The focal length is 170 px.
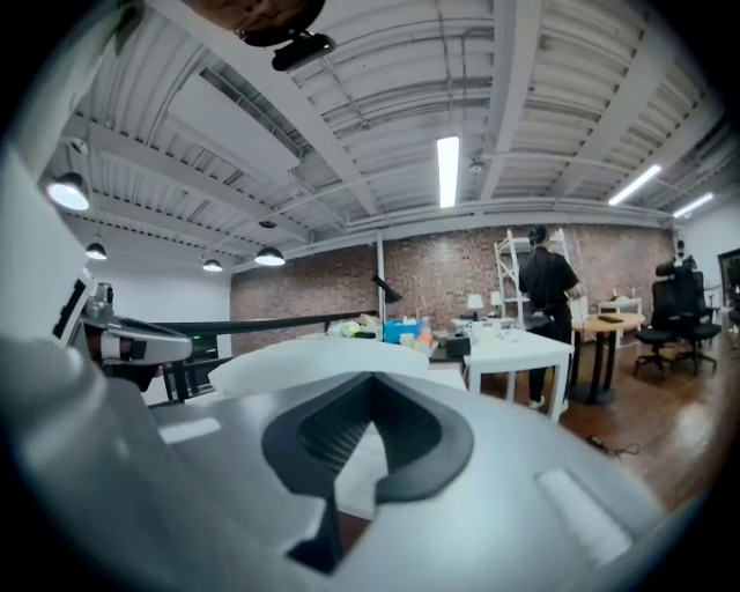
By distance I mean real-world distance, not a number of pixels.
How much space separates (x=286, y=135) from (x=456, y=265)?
3.113 m

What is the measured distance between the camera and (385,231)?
3.411 meters

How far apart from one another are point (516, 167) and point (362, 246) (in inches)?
123.19

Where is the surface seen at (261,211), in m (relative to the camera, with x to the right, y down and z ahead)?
(-2.011, -1.408, 2.719)

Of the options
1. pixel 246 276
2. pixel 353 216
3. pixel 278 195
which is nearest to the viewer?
pixel 278 195

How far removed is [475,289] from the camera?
9.022ft

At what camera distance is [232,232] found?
10.755 feet

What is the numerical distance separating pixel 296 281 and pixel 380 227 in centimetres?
245.9

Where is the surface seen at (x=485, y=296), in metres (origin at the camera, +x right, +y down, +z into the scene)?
(1.928, 0.144, 2.679)

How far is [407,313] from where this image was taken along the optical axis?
312.2cm

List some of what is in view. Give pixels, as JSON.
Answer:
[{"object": "person", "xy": [546, 290]}]

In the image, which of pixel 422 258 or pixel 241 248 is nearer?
pixel 422 258

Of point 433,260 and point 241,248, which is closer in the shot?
point 433,260

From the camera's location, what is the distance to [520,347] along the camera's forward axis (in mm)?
781

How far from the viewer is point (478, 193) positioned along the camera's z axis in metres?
2.393

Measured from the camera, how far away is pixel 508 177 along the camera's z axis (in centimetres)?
213.3

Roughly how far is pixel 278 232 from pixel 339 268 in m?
1.946

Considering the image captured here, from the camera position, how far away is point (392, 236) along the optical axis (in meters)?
3.348
